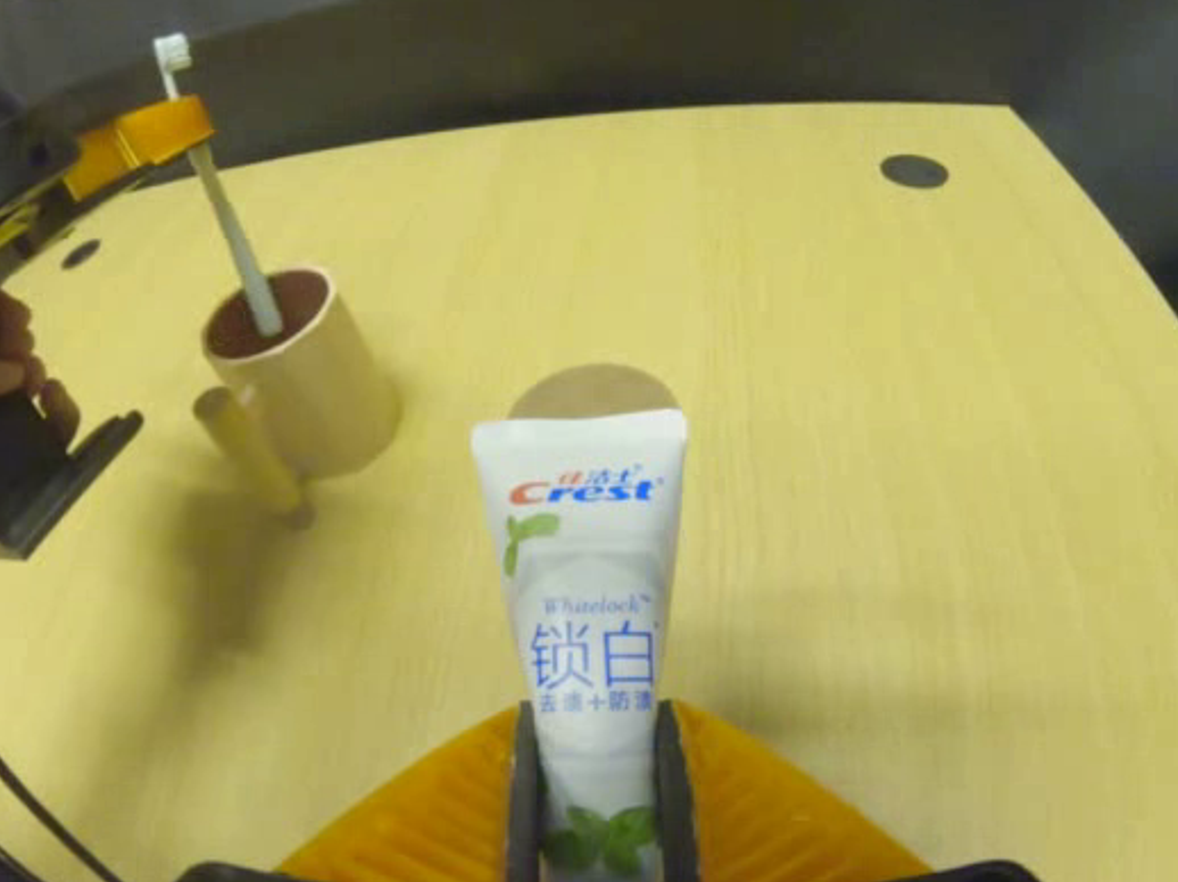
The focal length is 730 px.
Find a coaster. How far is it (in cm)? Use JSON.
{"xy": [592, 392], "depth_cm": 36.9}
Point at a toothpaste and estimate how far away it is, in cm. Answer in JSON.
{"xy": [592, 639], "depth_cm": 13.0}
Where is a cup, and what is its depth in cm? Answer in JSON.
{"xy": [303, 371], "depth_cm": 29.6}
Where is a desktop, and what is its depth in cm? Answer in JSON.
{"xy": [928, 503], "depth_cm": 29.7}
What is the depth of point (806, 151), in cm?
54.1
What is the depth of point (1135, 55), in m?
0.47
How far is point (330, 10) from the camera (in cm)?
56.9
